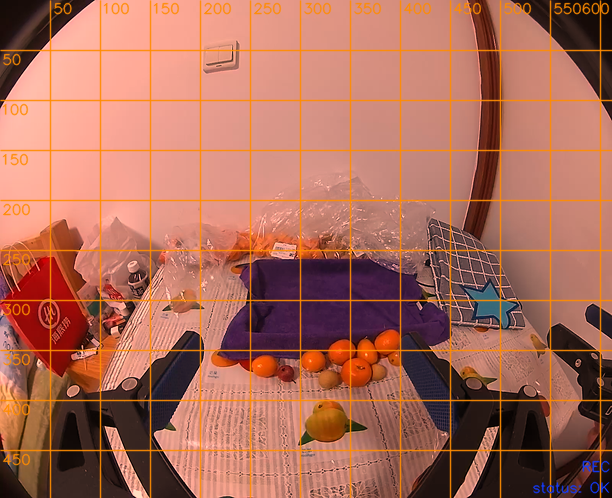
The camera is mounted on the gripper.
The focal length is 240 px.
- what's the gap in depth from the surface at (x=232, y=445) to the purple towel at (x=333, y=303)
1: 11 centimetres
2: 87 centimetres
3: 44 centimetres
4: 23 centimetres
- 4
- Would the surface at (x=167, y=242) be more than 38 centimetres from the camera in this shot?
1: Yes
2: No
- 1
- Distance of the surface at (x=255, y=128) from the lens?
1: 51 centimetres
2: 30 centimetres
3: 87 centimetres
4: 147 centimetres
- 1
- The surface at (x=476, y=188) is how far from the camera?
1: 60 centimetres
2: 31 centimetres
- 1
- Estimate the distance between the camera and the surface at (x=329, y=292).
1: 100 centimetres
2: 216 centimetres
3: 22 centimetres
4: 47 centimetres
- 4
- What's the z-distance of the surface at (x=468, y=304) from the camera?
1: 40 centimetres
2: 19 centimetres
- 1
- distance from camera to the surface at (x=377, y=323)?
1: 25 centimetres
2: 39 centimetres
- 2
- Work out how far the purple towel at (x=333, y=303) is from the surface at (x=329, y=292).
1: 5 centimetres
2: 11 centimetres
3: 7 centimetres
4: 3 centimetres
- 4
